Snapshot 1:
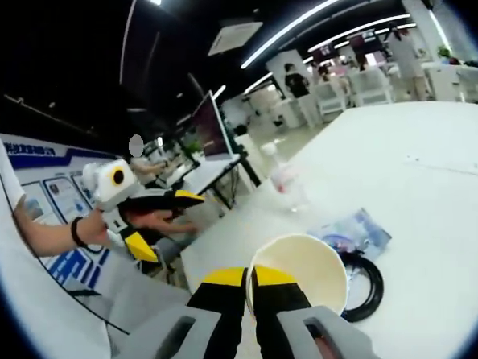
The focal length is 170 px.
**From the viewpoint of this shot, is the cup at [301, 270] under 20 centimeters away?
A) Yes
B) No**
A

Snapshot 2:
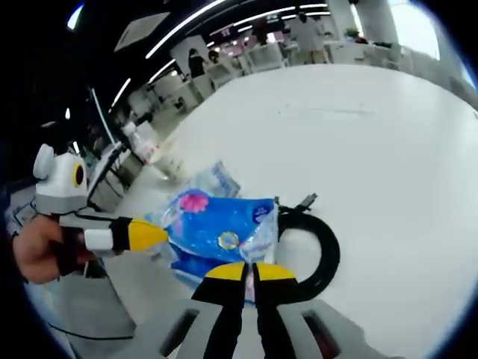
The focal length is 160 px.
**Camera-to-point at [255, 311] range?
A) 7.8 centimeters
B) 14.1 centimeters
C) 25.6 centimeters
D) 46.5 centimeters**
B

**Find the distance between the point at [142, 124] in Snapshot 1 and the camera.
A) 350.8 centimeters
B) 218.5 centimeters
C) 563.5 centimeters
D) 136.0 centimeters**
D

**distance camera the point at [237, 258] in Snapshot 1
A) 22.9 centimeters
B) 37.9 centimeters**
B

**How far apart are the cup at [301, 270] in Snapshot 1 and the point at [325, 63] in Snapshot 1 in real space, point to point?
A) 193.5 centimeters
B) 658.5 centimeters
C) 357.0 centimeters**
C

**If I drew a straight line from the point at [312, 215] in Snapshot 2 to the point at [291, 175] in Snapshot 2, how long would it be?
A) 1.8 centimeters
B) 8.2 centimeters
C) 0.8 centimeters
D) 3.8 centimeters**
B

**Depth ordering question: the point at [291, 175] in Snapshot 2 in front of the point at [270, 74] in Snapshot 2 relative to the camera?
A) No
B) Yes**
B

